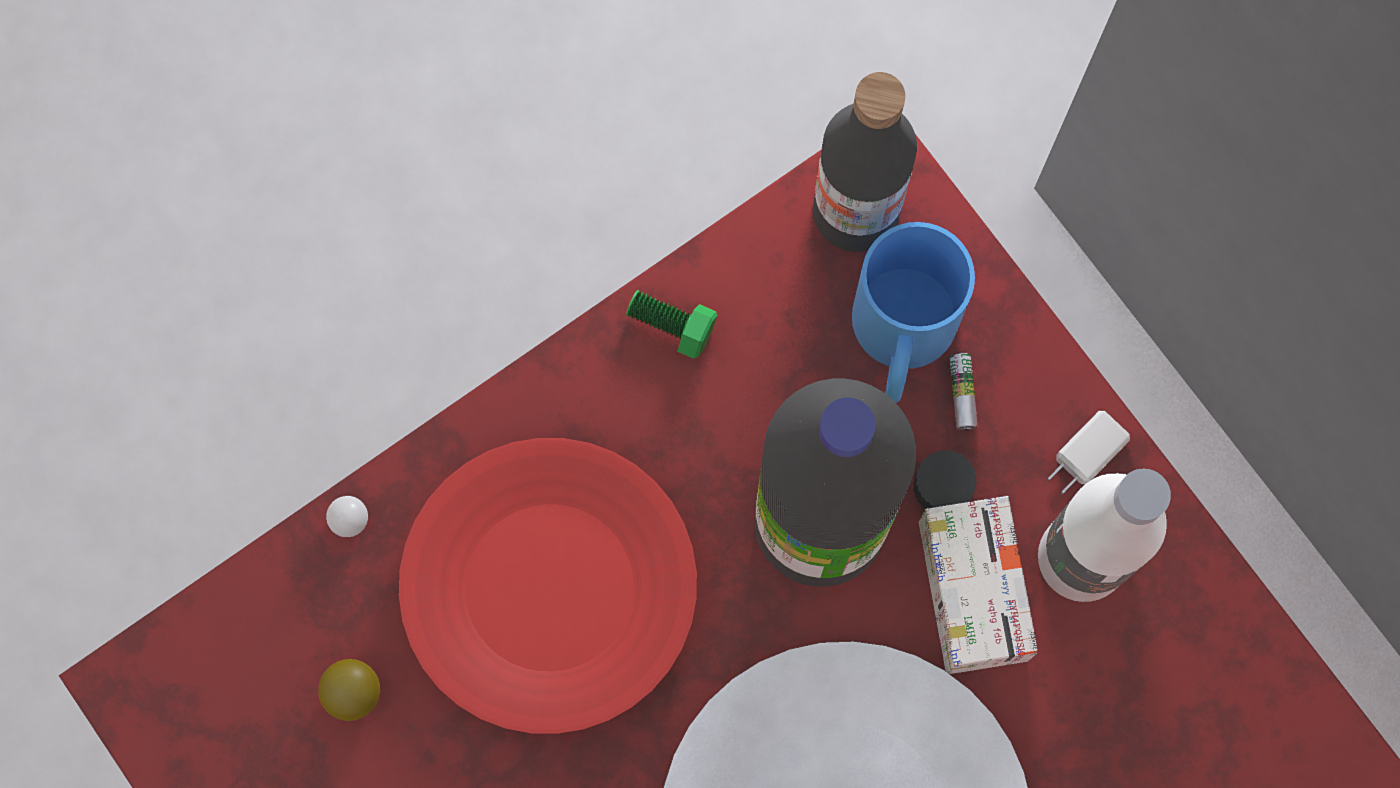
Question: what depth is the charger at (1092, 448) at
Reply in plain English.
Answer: It's roughly 1.63 m from the lens.

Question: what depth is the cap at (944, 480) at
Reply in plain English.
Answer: It's roughly 1.61 m from the lens.

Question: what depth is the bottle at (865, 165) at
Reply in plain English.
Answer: It's roughly 1.52 m from the lens.

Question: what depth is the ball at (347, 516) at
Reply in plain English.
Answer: It's roughly 1.61 m from the lens.

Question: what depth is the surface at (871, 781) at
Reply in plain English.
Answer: It's roughly 1.59 m from the lens.

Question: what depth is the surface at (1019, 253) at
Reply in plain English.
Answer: It's roughly 2.38 m from the lens.

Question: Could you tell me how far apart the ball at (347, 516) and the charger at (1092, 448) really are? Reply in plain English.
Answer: roughly 0.50 m

